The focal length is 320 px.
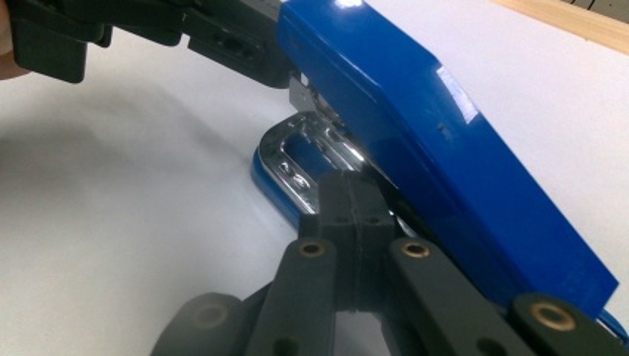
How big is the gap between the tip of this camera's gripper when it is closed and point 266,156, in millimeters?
32

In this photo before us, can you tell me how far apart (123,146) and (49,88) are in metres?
0.067

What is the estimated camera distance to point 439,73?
76mm

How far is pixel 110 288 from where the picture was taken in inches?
4.25

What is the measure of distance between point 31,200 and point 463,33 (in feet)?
0.803

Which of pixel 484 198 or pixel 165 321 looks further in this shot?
pixel 165 321

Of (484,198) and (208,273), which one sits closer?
(484,198)

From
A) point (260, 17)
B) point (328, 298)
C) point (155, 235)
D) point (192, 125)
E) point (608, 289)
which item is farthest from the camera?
point (192, 125)

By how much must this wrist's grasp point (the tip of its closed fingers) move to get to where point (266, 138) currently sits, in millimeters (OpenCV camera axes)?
(-28, -22, 14)

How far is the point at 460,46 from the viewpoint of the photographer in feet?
0.644

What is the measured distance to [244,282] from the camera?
0.109 metres

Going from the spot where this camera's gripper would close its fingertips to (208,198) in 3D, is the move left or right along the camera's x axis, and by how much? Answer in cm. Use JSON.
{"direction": "left", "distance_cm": 5.1}

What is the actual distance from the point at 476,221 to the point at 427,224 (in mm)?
11

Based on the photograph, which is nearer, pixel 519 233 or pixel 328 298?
pixel 328 298

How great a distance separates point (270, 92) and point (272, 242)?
0.085 m

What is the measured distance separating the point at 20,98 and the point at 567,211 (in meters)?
0.261

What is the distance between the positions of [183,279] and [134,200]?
41mm

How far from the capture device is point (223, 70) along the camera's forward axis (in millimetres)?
179

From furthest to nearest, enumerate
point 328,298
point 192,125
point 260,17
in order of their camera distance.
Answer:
point 192,125
point 260,17
point 328,298

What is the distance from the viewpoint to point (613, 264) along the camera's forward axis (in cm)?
11.5

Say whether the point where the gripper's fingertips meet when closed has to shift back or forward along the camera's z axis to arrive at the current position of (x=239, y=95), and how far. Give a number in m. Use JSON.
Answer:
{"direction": "forward", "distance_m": 0.054}

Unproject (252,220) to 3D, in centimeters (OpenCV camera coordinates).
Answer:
(-2.3, 1.6, 12.4)

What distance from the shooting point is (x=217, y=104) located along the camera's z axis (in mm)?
162

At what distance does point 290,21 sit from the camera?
83mm

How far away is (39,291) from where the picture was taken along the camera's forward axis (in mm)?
107

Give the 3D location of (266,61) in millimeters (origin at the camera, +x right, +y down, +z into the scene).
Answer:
(-16, -39, 107)

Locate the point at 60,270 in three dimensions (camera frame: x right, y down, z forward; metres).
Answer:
(-0.089, 0.033, 0.112)
